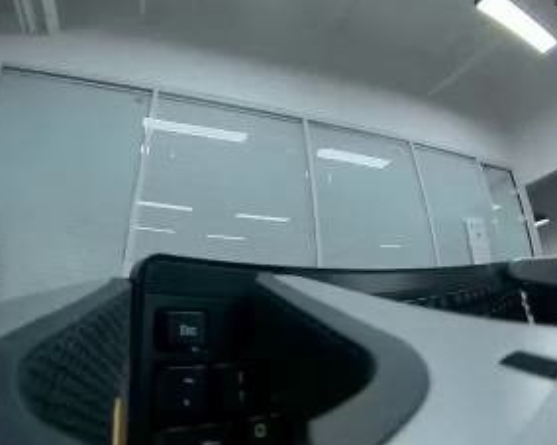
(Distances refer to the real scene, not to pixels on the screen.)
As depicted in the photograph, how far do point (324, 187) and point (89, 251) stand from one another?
1453 mm

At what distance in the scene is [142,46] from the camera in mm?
1591

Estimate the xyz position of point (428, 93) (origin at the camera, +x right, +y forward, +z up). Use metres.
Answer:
(1.684, 2.992, 1.283)

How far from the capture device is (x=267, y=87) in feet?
6.53

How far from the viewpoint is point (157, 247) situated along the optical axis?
141.8 centimetres

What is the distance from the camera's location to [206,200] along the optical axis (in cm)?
159.7

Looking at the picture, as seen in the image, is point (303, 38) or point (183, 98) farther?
point (303, 38)

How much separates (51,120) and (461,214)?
323.3 centimetres

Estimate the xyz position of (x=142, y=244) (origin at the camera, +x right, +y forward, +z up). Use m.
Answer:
(-0.660, 1.386, -0.131)

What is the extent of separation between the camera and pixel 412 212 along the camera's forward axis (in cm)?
233.1

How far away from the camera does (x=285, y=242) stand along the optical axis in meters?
1.76

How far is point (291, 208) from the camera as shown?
1836mm

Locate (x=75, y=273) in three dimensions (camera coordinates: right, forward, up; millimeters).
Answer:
(-919, 1204, -290)

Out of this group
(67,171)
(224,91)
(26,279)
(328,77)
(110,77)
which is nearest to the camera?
(26,279)

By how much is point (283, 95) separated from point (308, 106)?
8.44 inches

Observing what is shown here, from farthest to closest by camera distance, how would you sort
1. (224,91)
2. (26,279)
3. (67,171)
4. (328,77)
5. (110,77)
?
(328,77) → (224,91) → (110,77) → (67,171) → (26,279)

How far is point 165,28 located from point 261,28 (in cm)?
84.2

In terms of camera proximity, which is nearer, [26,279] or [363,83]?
[26,279]

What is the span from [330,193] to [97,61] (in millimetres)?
1757

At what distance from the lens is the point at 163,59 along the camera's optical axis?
1647mm

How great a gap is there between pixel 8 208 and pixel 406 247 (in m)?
2.49

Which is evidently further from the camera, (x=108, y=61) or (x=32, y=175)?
(x=108, y=61)

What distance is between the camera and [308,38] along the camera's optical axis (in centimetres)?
236.3
